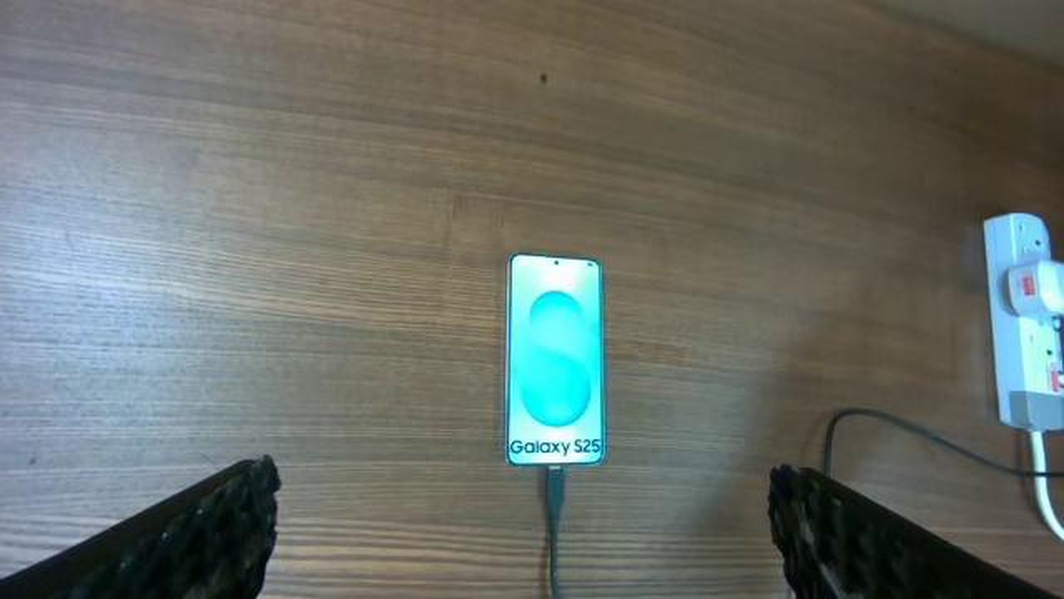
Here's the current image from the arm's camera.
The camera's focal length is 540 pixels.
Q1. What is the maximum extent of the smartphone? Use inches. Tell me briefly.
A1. About 5.7 in.

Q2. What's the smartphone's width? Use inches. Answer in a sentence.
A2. I'd say 2.7 in.

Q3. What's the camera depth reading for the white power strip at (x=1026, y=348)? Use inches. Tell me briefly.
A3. Looks like 19.4 in.

